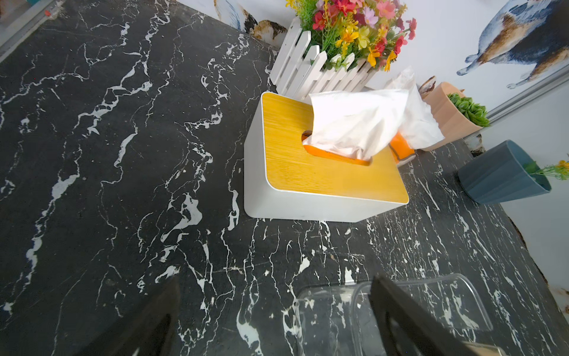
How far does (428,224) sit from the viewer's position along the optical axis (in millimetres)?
419

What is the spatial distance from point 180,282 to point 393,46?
1.520 feet

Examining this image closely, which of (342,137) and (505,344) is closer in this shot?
(342,137)

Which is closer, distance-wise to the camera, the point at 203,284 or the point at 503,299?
the point at 203,284

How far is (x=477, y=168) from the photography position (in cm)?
51.9

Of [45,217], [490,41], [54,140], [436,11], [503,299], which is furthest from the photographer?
[490,41]

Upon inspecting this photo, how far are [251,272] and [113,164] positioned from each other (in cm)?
19.9

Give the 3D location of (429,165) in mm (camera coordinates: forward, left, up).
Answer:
(536, -409, 22)

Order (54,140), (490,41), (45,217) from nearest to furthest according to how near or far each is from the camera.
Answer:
1. (45,217)
2. (54,140)
3. (490,41)

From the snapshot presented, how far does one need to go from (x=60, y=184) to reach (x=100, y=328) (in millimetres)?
136

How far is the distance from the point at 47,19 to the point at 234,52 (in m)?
0.271

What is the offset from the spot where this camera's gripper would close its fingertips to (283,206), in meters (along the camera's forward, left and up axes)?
(0.139, -0.006, 0.014)

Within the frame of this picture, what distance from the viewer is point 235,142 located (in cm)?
31.2

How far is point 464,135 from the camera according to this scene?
47.6cm

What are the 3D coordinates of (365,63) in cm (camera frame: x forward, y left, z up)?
(38.8, -17.1, 20.3)

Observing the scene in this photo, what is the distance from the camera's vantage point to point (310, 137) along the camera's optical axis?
9.59 inches

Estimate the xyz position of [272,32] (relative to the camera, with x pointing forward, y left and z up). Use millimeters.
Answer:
(485, 14, 324)

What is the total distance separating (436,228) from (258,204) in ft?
1.373

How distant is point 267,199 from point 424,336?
6.33 inches

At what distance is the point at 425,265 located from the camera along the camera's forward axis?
0.361 meters

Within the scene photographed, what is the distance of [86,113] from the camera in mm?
242

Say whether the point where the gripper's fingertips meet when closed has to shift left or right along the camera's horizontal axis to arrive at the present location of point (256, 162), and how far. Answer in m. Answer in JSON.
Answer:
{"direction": "left", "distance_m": 0.025}

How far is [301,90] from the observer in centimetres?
36.5

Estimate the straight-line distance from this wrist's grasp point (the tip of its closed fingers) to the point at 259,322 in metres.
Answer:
0.161

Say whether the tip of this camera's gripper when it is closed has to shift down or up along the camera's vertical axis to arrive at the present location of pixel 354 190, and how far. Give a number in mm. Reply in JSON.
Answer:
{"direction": "up", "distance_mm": 33}

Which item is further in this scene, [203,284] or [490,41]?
[490,41]

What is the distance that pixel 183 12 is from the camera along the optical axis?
0.404 meters
